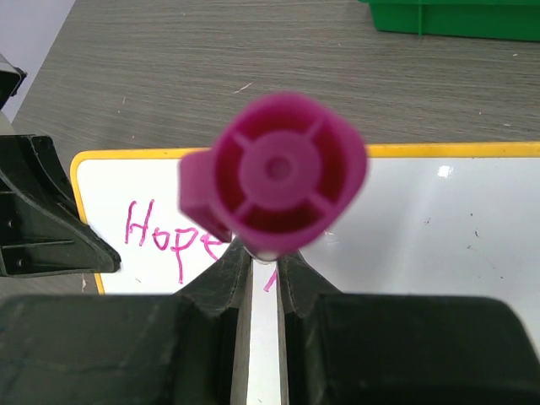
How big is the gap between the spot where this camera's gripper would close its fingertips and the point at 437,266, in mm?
82

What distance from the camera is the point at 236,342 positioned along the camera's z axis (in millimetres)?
64

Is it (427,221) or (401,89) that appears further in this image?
(401,89)

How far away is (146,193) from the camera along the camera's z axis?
209 millimetres

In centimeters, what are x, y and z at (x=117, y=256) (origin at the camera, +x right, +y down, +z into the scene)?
(-10.9, 3.8, 23.4)

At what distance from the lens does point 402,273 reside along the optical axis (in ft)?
0.530

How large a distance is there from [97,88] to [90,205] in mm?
327

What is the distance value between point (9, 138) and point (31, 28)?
0.490 m

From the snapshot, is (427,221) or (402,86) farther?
(402,86)

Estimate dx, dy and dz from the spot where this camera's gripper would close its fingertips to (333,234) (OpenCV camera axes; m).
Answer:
(0.035, -0.001, 0.021)

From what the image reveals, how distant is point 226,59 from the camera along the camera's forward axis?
394 millimetres

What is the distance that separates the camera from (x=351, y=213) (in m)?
0.164

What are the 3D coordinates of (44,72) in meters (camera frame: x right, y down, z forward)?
(-0.383, -0.220, 0.552)

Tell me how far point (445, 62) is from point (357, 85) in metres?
0.078

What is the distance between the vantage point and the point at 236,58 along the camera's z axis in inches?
15.28

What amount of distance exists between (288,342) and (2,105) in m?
0.297

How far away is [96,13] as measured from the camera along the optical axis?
0.538m

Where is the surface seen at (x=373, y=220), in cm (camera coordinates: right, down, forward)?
(4.9, 0.9, 16.0)

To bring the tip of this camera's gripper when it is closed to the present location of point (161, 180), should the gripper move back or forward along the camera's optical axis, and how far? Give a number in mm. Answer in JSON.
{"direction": "forward", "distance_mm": 52}

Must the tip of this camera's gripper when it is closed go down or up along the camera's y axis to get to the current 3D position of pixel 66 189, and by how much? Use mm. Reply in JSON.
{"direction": "up", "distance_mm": 28}

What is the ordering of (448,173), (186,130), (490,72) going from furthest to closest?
1. (186,130)
2. (490,72)
3. (448,173)

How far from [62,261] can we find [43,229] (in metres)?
0.026

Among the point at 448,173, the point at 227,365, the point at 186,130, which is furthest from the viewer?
the point at 186,130

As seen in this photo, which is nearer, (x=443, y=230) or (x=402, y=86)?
(x=443, y=230)

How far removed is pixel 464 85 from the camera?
0.913 feet

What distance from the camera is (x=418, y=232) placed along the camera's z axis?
153 mm

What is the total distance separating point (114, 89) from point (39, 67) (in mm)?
219
